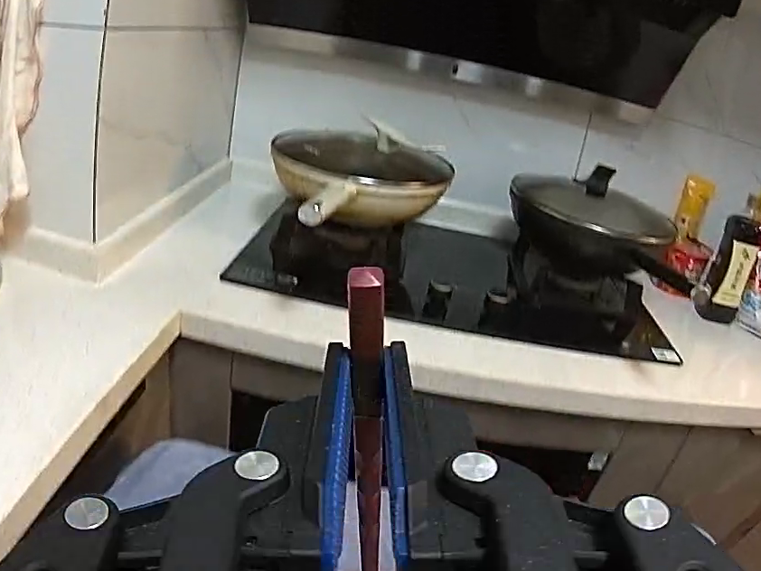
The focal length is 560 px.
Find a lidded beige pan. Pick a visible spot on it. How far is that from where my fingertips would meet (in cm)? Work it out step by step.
Where the fingertips would meet: at (365, 357), depth ≈ 13.1 cm
Lidded beige pan: at (359, 182), depth ≈ 84.5 cm
Forward = object depth - fingertip depth = 84.5 - 13.1 = 71.4 cm
Right of the fingertips ≈ -1.1 cm
Down from the fingertips ≈ -8.0 cm
Total distance = sqrt(forward^2 + right^2 + down^2) = sqrt(71.4^2 + (-1.1)^2 + (-8.0)^2) = 71.9 cm
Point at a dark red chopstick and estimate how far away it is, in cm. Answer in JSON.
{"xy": [365, 322], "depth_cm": 11.4}
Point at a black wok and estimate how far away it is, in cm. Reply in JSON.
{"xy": [591, 223], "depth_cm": 83.4}
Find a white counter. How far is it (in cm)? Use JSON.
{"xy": [2, 395], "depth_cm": 47.6}
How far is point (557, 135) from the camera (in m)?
1.19
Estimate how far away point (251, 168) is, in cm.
129.3
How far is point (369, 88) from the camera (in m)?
1.20
